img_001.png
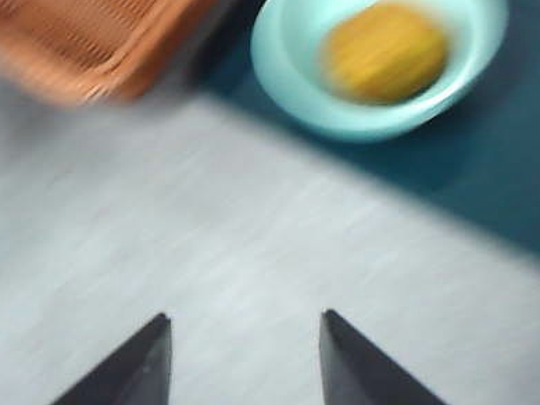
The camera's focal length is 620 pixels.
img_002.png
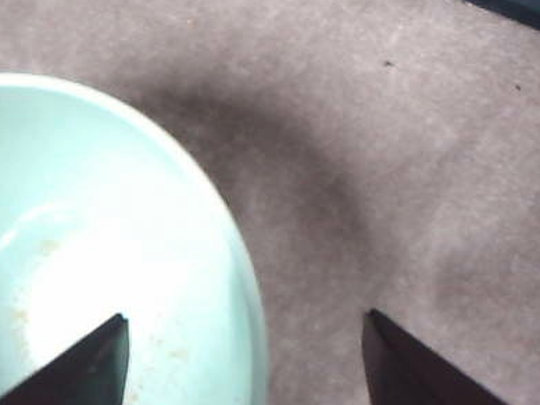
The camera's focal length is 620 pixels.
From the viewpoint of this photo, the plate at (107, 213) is 17.2 cm away.
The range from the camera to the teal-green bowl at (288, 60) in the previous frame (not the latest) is 36.2 cm.
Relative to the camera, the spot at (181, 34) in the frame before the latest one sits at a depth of 40.8 cm.
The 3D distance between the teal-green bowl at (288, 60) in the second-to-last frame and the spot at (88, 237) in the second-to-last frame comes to 16.4 cm.
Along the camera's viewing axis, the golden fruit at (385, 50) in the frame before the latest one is 34.8 cm out.
